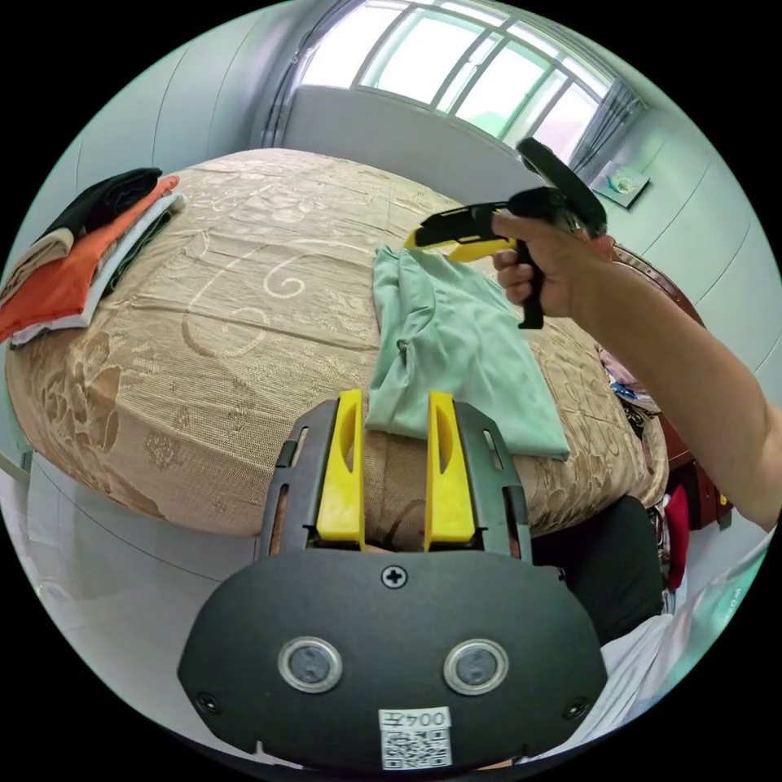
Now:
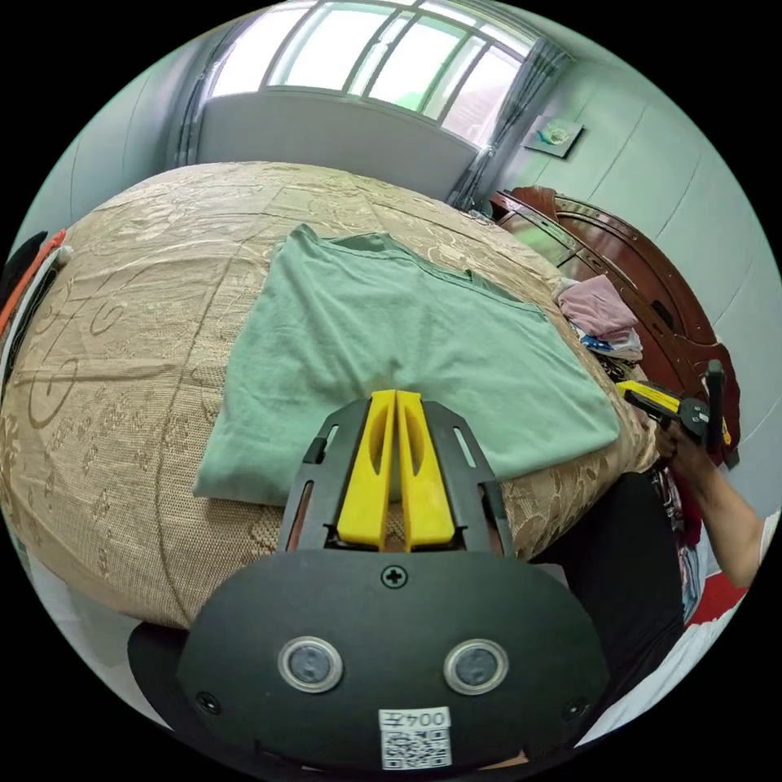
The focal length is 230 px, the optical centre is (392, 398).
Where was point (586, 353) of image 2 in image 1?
[613, 397]
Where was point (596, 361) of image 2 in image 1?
[620, 405]
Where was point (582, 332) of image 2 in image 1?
[613, 379]
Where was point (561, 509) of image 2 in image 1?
[574, 496]
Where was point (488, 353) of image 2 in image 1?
[543, 381]
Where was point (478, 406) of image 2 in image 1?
[537, 412]
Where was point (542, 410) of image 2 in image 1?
[571, 427]
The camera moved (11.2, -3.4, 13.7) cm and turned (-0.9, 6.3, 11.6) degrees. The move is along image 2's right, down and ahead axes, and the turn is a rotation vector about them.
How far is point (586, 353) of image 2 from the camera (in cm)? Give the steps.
Same point in image 1: (613, 397)
Lens distortion: too large to triangulate
Estimated depth ≈ 60.5 cm
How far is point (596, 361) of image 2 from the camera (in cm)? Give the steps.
Same point in image 1: (620, 405)
Lens distortion: too large to triangulate
Estimated depth ≈ 63.2 cm
